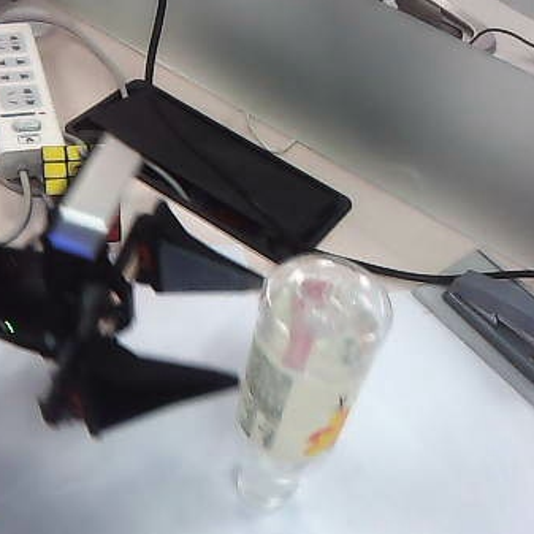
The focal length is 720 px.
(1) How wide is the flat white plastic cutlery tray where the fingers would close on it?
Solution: The camera can't see the flat white plastic cutlery tray from here.
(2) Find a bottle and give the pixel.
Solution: [305, 381]
